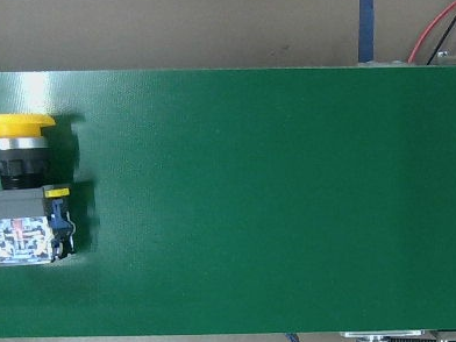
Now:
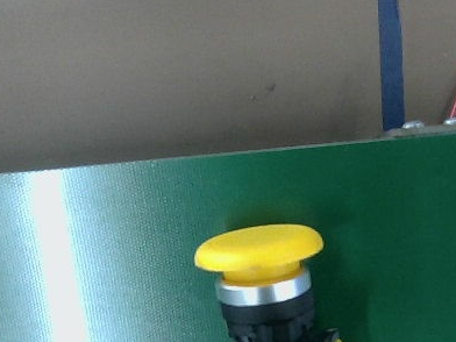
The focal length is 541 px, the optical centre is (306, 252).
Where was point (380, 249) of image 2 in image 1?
[345, 135]
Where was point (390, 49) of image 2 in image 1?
[365, 28]
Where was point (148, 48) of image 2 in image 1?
[206, 16]
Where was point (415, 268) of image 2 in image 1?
[366, 148]
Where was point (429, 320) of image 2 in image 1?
[373, 182]
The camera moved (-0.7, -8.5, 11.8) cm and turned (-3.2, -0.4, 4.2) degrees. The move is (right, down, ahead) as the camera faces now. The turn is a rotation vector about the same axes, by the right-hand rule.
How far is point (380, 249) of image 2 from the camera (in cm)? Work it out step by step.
Match in image 1: (345, 135)
Lens distortion: small
Corrected for the turn = (345, 135) rotated by (3.2, 0.4, -4.2) degrees = (339, 100)
Disparity in y = 100 − 249 = -149 px
Pixels from centre = 100 − 252 = -152 px
Depth = (focal length × move down − pixels from centre × move ahead) ÷ disparity = (541 × (-8.5) − (-152) × 11.8) ÷ (-149) = (-4598.5 − (-1793.6)) ÷ (-149) = -2804.9 ÷ (-149) = 18.8 cm
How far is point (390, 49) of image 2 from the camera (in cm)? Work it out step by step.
Match in image 1: (365, 28)
Lens distortion: small
Corrected for the turn = (365, 28) rotated by (3.2, 0.4, -4.2) degrees = (352, -12)
Disparity in y = -12 − 49 = -61 px
Pixels from centre = -12 − 252 = -264 px
Depth = (focal length × move down − pixels from centre × move ahead) ÷ disparity = (541 × (-8.5) − (-264) × 11.8) ÷ (-61) = (-4598.5 − (-3115.2)) ÷ (-61) = -1483.3 ÷ (-61) = 24.3 cm
